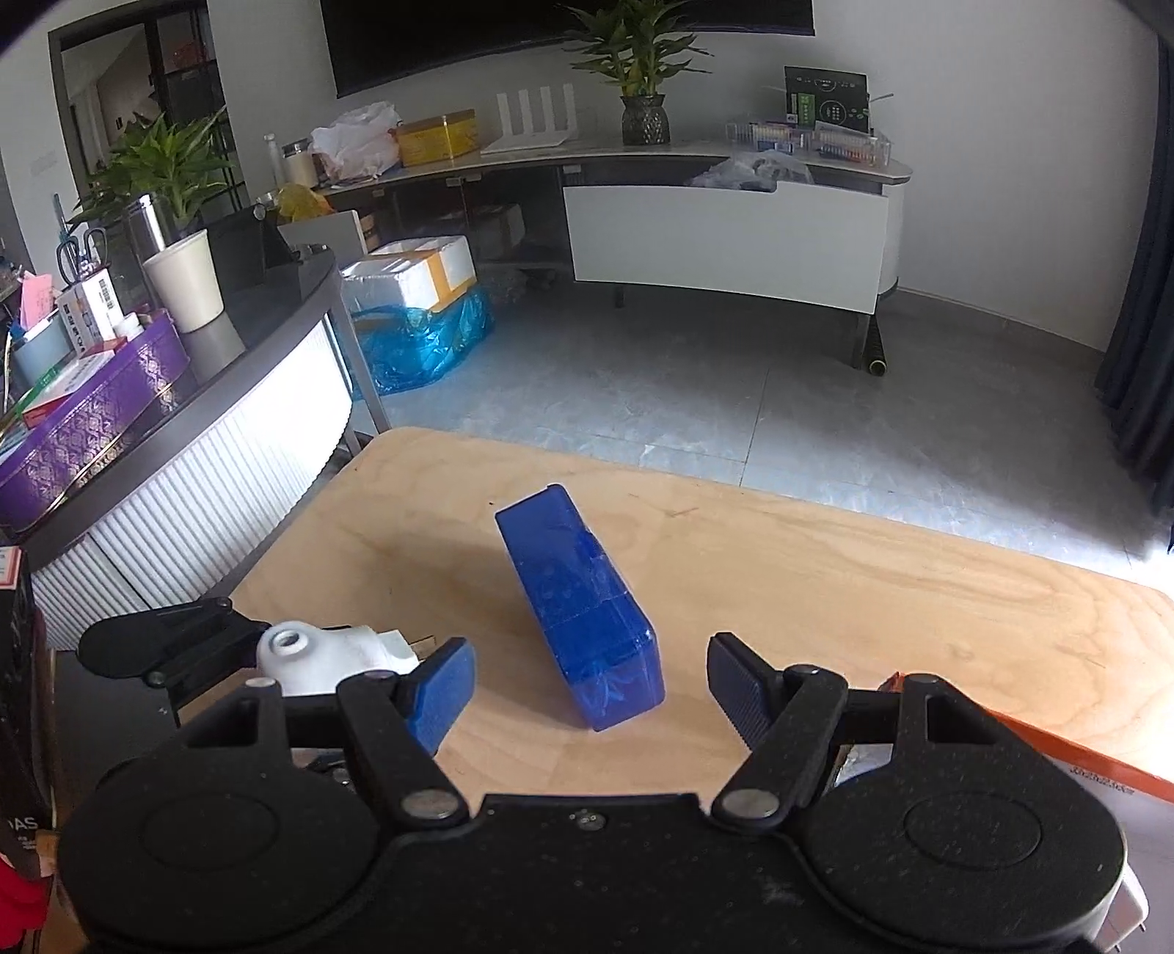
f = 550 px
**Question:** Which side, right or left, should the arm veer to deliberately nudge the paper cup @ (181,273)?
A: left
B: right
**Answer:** A

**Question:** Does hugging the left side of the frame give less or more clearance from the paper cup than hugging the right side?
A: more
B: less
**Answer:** B

